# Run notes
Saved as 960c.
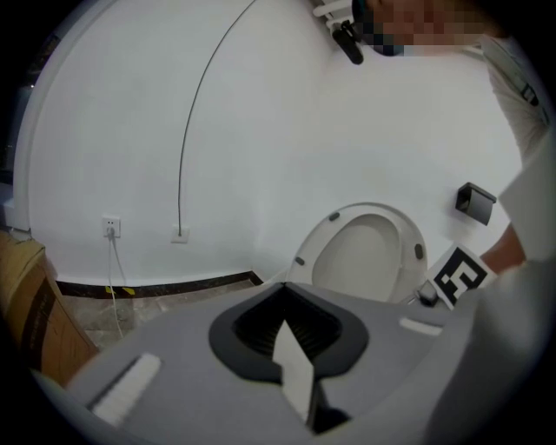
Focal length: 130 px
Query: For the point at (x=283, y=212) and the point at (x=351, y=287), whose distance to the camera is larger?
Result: The more distant is the point at (x=283, y=212).
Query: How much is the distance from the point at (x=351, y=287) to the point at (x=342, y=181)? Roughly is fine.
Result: I'd say 57 centimeters.
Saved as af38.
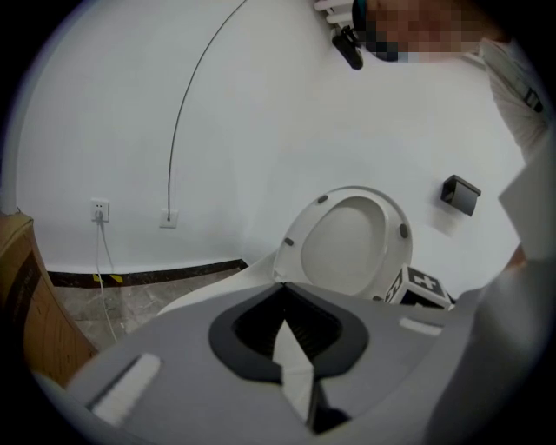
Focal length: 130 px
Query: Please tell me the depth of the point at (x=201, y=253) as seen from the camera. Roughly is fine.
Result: Maybe 77 centimeters.
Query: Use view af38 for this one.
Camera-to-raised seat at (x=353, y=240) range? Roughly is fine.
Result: 36 centimeters or so.
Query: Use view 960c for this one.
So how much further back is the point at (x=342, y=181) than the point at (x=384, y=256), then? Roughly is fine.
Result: Just about 40 centimeters.
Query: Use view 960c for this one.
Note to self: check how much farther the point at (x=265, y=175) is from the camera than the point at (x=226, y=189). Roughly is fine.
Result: Roughly 15 centimeters farther from the camera.
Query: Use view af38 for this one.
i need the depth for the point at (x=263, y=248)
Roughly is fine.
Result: 94 centimeters, roughly.
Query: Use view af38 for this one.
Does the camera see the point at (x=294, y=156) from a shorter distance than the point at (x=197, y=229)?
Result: nope
